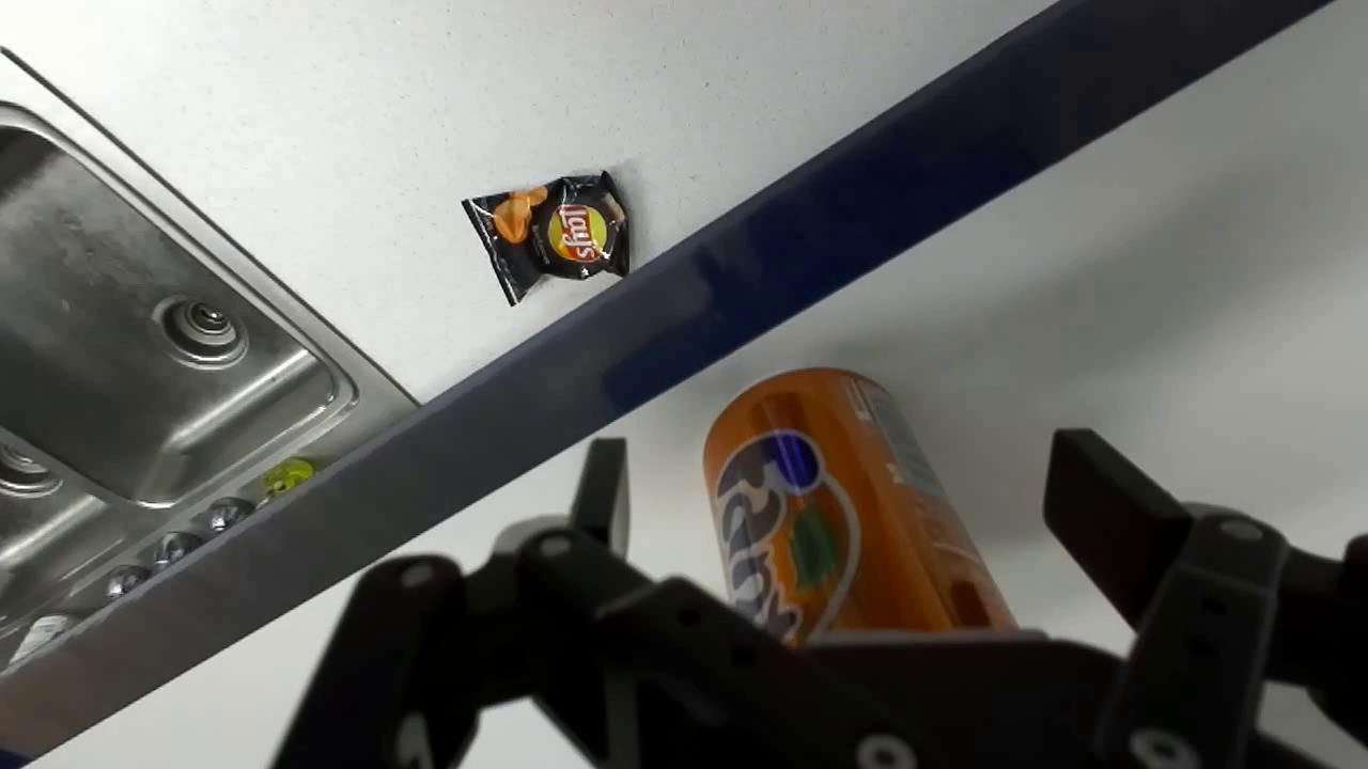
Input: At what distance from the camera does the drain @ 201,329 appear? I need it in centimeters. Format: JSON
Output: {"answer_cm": 94.7}
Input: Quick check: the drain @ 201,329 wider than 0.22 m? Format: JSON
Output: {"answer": false}
